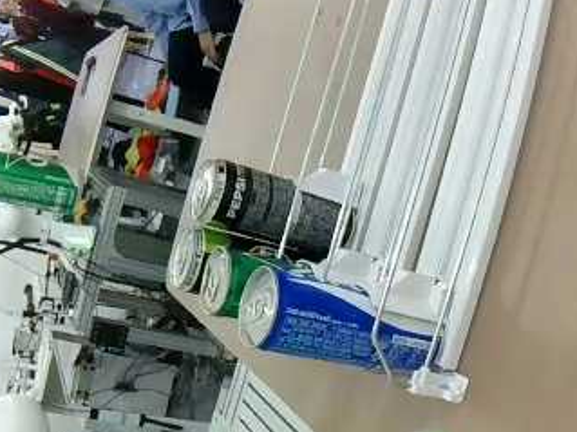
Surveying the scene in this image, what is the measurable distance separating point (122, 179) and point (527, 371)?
2657 millimetres

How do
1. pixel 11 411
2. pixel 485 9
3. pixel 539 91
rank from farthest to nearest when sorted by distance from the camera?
pixel 11 411, pixel 485 9, pixel 539 91

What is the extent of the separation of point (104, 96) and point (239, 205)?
6.605 ft

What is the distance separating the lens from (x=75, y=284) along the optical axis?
8.992 ft

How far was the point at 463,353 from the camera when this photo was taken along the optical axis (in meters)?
0.430

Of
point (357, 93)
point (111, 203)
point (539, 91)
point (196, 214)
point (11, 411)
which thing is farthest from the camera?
point (111, 203)

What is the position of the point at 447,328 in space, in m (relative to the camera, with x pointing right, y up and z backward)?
(0.109, -0.075, -0.436)

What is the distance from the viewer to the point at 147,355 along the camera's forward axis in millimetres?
3327

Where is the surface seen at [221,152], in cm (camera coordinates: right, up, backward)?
(-9.8, 9.4, -96.1)

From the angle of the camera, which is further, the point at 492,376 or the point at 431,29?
the point at 431,29

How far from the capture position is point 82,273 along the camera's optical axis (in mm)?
2592

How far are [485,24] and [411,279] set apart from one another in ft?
0.699

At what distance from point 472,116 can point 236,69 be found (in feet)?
1.939

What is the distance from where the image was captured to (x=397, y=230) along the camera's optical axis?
0.520m

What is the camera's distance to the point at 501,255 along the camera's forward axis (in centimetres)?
42.3

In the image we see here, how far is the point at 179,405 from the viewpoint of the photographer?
3257 millimetres

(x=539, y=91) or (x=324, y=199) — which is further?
(x=324, y=199)

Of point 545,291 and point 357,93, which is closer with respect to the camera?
point 545,291

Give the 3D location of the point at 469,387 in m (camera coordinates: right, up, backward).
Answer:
(0.121, -0.113, -0.417)

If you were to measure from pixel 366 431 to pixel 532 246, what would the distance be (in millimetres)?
205

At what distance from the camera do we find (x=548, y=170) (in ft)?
1.321

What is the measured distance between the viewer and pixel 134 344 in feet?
9.103

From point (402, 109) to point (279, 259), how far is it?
0.167 meters
